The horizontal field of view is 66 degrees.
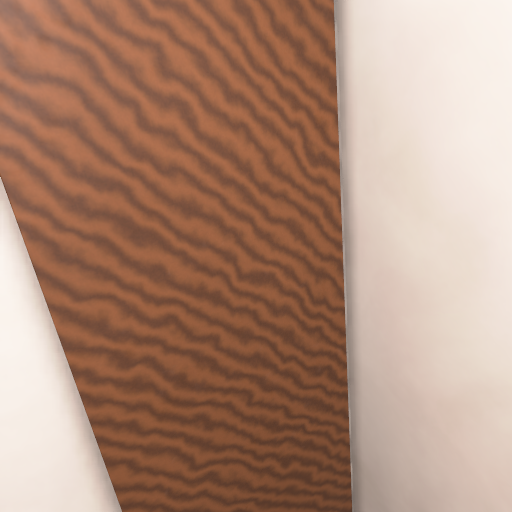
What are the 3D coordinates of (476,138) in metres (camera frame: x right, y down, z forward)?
(0.354, -0.189, 0.629)

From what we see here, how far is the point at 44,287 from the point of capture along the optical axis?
570 mm

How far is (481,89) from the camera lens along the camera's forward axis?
601 millimetres

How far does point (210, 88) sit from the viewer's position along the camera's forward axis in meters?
0.63

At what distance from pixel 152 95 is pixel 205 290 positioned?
1.111 feet

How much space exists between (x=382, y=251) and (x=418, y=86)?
34.1 cm

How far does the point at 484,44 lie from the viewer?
22.81 inches

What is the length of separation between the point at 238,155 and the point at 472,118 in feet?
1.26

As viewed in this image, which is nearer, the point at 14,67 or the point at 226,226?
the point at 14,67

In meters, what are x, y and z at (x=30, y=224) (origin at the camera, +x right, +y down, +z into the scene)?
(-0.310, -0.043, 0.539)

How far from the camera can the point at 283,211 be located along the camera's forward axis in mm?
777

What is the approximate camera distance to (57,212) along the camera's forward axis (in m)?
0.55

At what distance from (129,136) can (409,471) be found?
40.98 inches

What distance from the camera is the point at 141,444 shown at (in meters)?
0.73

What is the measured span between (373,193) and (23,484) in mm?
854

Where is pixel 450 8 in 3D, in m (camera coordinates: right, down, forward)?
(0.299, -0.381, 0.603)

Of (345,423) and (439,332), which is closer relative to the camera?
(439,332)

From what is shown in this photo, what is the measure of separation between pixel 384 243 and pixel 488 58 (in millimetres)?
389

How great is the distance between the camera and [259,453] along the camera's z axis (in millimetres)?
922

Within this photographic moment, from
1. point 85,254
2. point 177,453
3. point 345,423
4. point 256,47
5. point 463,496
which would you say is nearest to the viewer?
point 85,254

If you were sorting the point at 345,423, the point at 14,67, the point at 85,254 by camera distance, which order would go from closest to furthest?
the point at 14,67
the point at 85,254
the point at 345,423

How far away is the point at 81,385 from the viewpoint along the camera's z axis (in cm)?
63.9

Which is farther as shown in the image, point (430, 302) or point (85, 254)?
point (430, 302)
